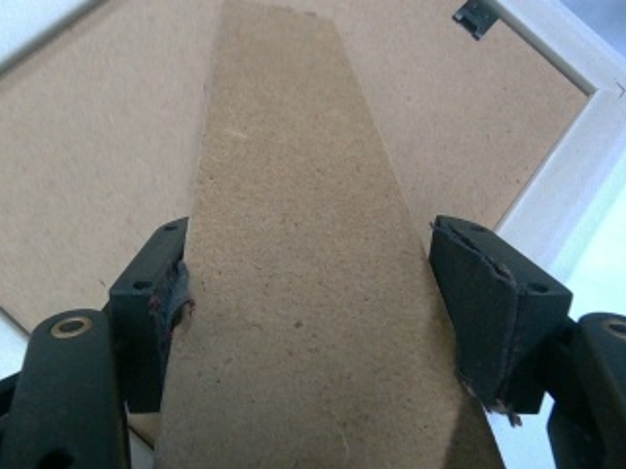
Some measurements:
At what distance from the camera does the stand located at (306, 245) appear, in cm?
9.6

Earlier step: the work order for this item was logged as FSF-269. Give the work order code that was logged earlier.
FSF-269

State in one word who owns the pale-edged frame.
Unknown

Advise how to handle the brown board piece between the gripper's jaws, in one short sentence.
Grip it gently by its side edges and avoid bending it.

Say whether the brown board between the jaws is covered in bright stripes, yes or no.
No, it's plain brown.

